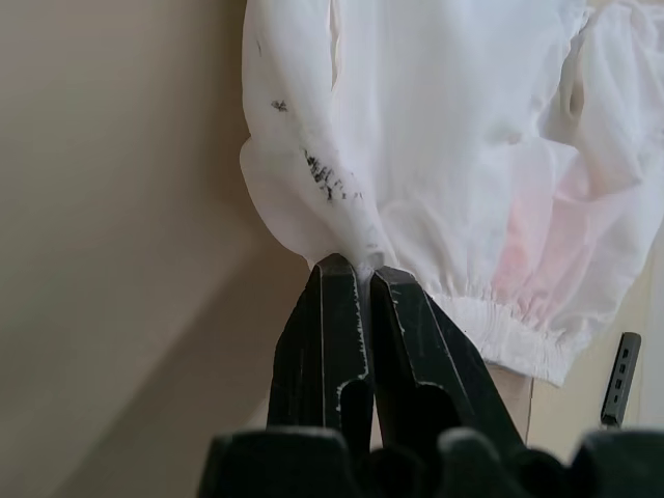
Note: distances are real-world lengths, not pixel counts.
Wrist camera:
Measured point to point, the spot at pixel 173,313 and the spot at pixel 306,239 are 0.036 meters apart.
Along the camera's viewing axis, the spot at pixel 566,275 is 0.198 meters out.
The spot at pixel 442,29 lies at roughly 0.123 meters from the camera.
